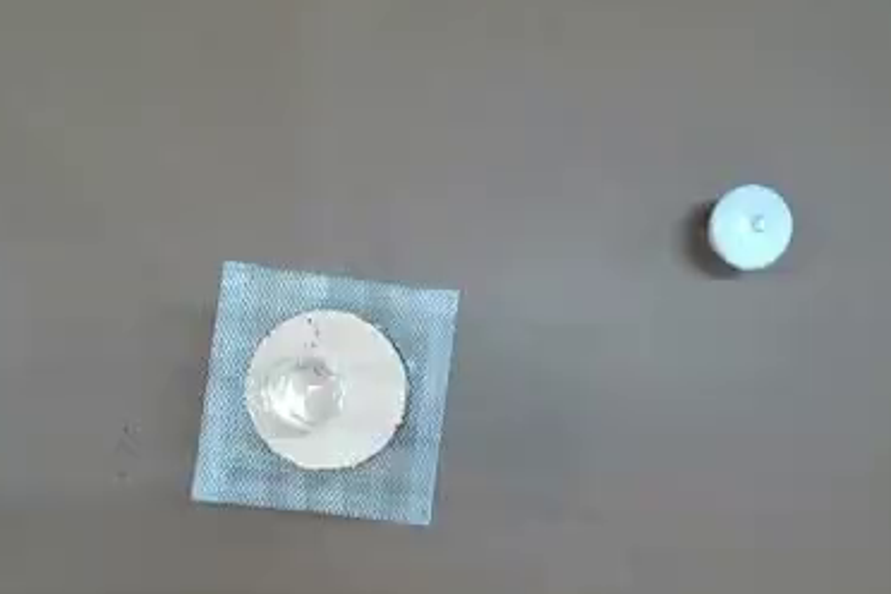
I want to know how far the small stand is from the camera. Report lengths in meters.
0.480 m or so.
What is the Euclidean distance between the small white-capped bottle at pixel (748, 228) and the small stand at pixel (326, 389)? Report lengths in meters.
Straight line: 0.292 m.
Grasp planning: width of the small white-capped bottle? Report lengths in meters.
0.052 m wide.
